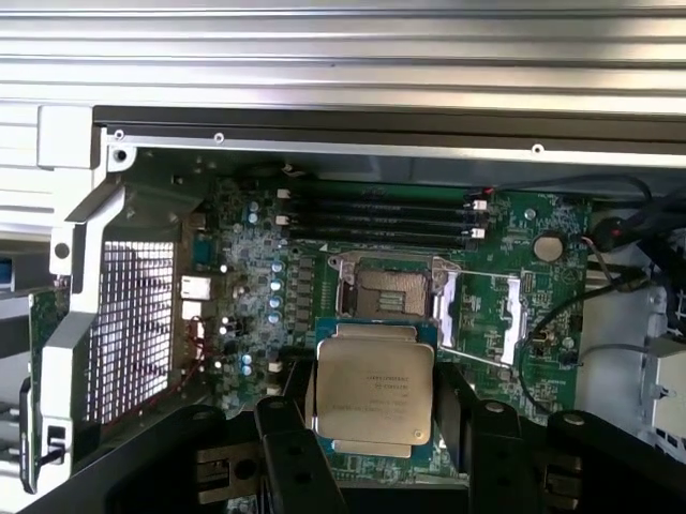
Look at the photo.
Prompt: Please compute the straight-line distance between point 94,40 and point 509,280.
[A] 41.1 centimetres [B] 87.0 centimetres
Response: A

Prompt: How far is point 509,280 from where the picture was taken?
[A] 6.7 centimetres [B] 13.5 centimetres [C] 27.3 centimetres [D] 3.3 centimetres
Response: C

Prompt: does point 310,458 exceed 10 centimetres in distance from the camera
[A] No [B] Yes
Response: A

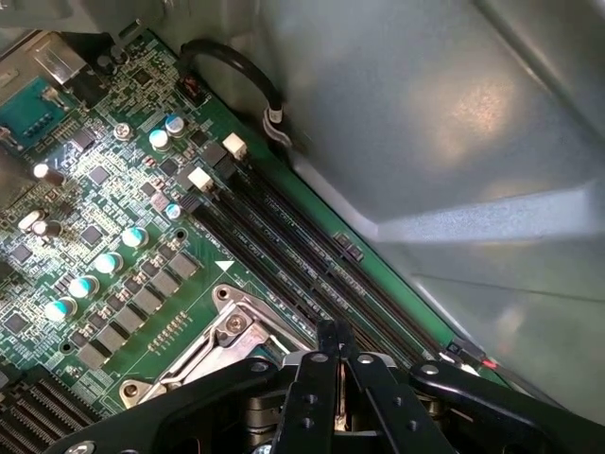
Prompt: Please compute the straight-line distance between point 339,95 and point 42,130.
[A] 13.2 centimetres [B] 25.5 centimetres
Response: A

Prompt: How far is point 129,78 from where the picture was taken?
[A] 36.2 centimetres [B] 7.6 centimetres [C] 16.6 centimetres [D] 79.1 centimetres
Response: C

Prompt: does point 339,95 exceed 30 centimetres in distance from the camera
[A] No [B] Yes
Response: A

